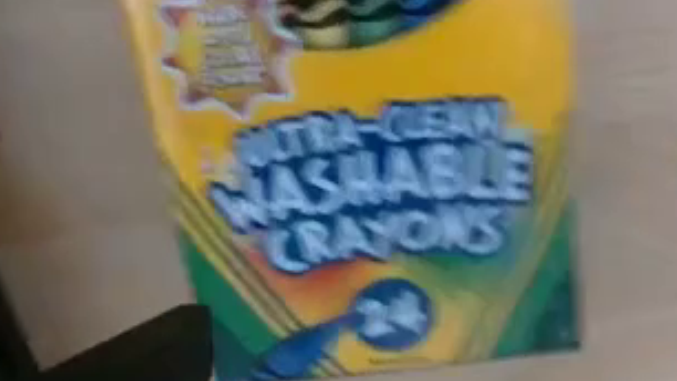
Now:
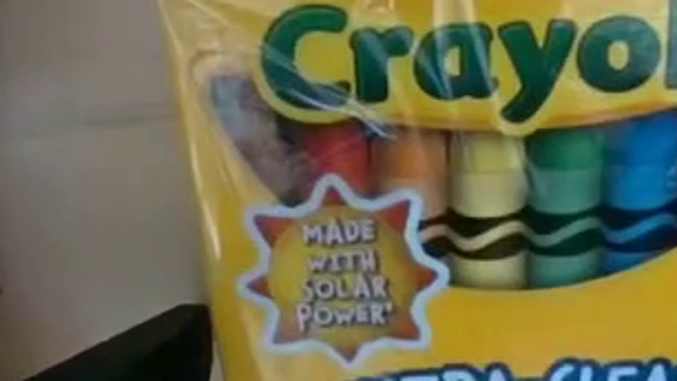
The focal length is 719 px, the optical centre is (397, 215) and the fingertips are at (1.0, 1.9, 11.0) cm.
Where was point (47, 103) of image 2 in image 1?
out of view
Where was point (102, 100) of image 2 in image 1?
out of view
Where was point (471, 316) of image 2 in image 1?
[319, 72]
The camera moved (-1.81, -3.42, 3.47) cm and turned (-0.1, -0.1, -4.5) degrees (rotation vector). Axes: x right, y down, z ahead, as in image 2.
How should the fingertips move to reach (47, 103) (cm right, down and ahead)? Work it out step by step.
Match in image 1: out of view, so can't triangulate
Depth by eye: about 9.9 cm
Right of the camera = (x - centre x) * depth / focal length = (47 - 397) * 9.9 / 719 = -4.8 cm
Down from the camera = (y - centre y) * depth / focal length = (103 - 215) * 9.9 / 719 = -1.5 cm
From the fingertips = (right, down, depth) - fingertips = (-4.8, -1.5, 9.9) - (1.0, 1.9, 11.0) = (-5.8, -3.4, -1.1) cm
Is that point where the fingertips would close? no
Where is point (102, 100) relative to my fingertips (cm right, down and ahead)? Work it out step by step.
Match in image 1: out of view, so can't triangulate
Depth by eye: about 10.0 cm
Right of the camera = (x - centre x) * depth / focal length = (102 - 397) * 10.0 / 719 = -4.1 cm
Down from the camera = (y - centre y) * depth / focal length = (100 - 215) * 10.0 / 719 = -1.6 cm
From the fingertips = (right, down, depth) - fingertips = (-4.1, -1.6, 10.0) - (1.0, 1.9, 11.0) = (-5.1, -3.5, -1.0) cm
Is that point where the fingertips would close? no
